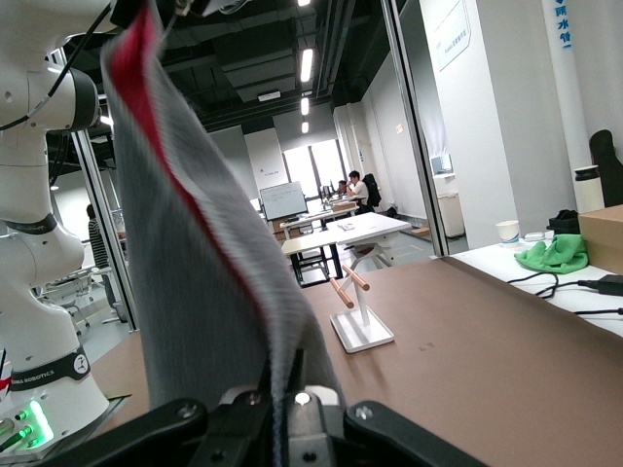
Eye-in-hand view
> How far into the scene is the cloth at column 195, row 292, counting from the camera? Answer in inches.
6.3
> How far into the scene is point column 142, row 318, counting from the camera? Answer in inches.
6.5
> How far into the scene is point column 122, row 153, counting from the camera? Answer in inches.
6.6
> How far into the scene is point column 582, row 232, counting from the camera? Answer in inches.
37.3
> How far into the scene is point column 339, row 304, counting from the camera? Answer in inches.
44.3
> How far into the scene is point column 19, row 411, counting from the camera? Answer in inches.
26.8
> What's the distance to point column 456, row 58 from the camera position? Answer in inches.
106.6
